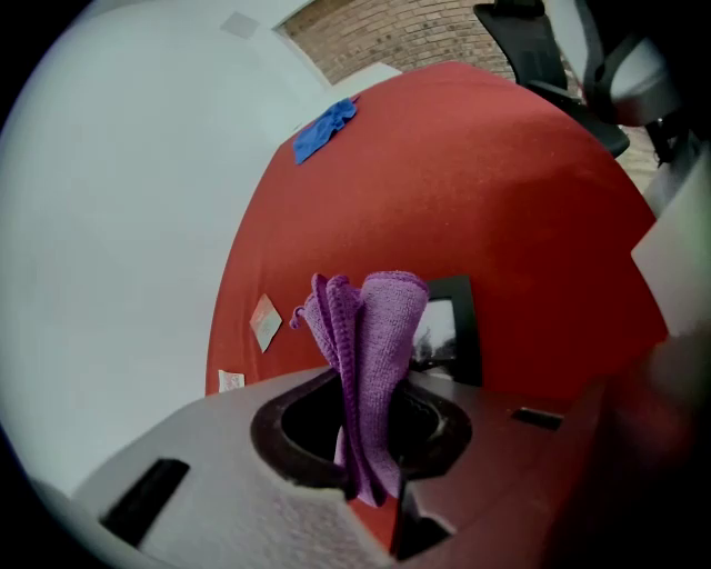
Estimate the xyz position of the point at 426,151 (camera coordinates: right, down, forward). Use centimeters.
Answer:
(9.3, -17.9, 18.4)

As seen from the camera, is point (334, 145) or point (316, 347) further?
point (334, 145)

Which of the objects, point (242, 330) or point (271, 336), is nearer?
point (271, 336)

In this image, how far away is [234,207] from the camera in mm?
457

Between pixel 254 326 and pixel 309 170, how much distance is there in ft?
1.127

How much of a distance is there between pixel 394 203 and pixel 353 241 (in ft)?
0.214

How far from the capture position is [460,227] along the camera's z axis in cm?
13.5

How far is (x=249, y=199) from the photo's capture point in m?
0.504

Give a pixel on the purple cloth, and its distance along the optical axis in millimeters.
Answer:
(372, 321), 81 millimeters

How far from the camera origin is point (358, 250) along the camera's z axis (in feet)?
0.606

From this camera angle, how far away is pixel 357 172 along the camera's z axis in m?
0.239

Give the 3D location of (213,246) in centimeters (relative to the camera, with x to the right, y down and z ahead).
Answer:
(-41.4, -10.7, 39.0)

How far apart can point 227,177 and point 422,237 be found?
2.208 feet

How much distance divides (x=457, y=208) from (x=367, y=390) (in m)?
0.169

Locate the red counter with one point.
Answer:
[534, 200]

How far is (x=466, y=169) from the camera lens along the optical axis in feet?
0.483

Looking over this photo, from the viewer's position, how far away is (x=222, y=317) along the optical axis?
1.069ft

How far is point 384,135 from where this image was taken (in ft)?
0.801

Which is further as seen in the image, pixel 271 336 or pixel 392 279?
pixel 271 336
